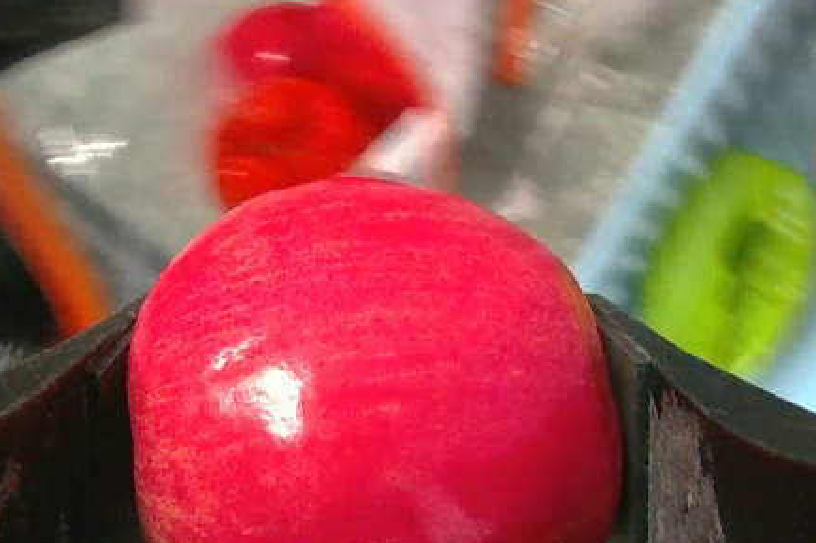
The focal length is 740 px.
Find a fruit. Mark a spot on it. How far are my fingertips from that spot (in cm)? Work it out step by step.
Where the fingertips would meet: pixel (400, 299), depth ~ 14.9 cm
Fruit: pixel (374, 413), depth ~ 8.6 cm
Forward = object depth - fingertip depth = 8.6 - 14.9 = -6.3 cm
Right of the fingertips ~ -0.2 cm
Down from the fingertips ~ 0.6 cm
Distance = sqrt(forward**2 + right**2 + down**2) = sqrt((-6.3)**2 + (-0.2)**2 + 0.6**2) = 6.3 cm
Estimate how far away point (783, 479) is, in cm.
6.7
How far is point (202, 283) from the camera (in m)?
0.097
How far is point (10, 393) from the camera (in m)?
0.087
